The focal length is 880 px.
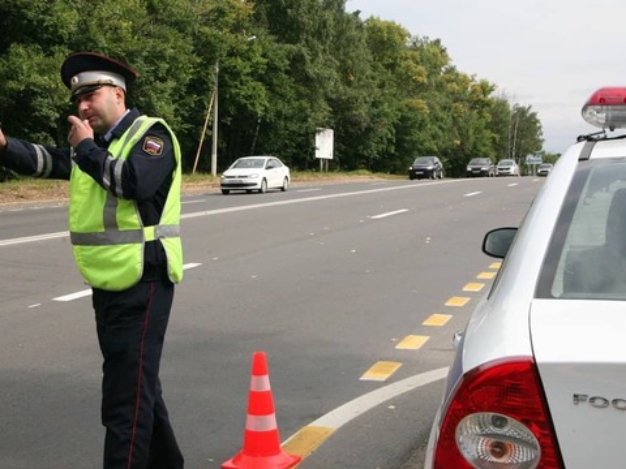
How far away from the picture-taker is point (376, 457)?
443 centimetres

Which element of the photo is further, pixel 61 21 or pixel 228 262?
pixel 61 21

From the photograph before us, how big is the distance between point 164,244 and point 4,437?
5.96ft

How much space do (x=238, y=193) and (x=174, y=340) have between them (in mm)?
25083

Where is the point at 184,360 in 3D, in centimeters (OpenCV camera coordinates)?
(-92, 90, 633)

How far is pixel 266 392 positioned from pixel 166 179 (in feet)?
3.87

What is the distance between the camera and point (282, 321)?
25.6 feet

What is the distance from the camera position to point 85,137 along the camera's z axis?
10.7ft

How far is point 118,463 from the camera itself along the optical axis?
3.41 meters

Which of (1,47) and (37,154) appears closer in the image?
(37,154)

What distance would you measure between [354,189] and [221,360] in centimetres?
2749

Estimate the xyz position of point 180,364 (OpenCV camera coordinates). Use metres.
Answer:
(-0.93, 0.92, 6.21)

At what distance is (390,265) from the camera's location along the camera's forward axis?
38.4ft

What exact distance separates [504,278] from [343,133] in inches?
2681

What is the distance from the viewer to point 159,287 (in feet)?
11.5

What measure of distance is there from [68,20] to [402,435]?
3038cm

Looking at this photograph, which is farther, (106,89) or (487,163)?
(487,163)

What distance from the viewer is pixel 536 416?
1.95 m

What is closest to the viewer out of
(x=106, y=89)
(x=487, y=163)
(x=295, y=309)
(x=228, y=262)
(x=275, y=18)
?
(x=106, y=89)

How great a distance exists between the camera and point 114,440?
11.2 feet

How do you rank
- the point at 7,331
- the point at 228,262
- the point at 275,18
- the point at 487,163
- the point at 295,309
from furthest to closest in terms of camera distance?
the point at 487,163
the point at 275,18
the point at 228,262
the point at 295,309
the point at 7,331

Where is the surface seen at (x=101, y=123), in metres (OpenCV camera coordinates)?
(-0.85, -0.45, 3.52)

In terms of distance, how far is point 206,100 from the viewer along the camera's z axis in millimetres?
49075
